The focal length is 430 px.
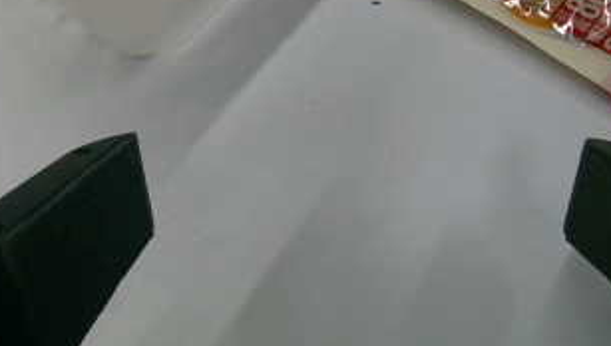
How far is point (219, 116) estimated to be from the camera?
163 mm

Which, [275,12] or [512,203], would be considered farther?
[275,12]

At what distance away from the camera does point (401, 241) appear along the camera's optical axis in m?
0.13

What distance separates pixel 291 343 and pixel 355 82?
0.289 ft

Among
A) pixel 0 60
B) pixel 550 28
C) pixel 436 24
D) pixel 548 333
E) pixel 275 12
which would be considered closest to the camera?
pixel 548 333

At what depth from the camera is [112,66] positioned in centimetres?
19.0

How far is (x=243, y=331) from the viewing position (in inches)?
5.10

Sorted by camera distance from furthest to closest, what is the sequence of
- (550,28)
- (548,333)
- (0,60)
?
(0,60) > (550,28) > (548,333)

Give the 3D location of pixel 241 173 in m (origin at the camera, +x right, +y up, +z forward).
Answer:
(-0.022, 0.000, 0.151)

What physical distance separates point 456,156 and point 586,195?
0.05m

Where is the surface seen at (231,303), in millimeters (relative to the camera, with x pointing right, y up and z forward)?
(-22, -40, 134)

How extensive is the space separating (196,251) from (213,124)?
0.156 feet

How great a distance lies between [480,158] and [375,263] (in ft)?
0.15

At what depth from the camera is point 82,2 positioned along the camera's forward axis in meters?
0.15

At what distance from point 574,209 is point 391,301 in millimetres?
55

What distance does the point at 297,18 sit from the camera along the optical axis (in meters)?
0.17

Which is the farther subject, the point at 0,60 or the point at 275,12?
the point at 0,60

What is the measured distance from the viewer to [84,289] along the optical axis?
0.07 meters

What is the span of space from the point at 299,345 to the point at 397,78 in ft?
0.30

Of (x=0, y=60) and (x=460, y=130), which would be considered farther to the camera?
(x=0, y=60)

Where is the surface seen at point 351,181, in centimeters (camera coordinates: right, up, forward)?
(1.5, -0.3, 13.8)

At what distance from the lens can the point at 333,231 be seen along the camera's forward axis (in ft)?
0.44

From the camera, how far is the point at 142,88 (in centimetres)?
18.0
